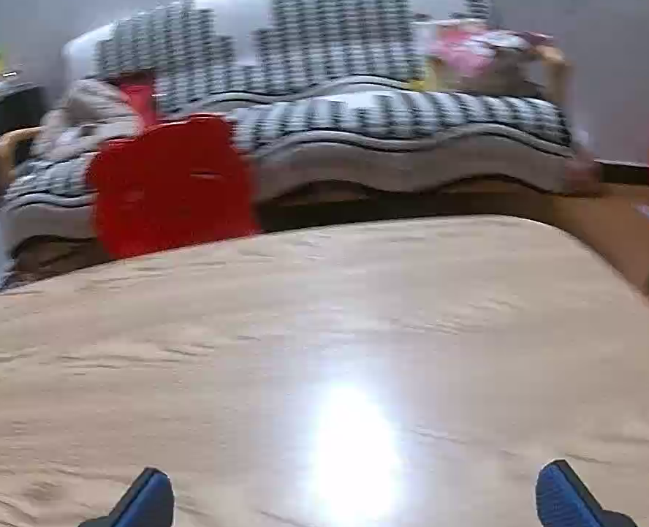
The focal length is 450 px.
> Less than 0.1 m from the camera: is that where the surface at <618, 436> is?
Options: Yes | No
No
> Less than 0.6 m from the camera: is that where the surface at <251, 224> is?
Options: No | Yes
No
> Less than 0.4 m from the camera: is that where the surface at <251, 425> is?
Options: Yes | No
Yes
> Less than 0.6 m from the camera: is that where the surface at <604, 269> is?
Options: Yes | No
Yes
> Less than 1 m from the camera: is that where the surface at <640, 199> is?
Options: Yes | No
No
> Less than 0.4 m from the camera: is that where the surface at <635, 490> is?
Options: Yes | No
Yes
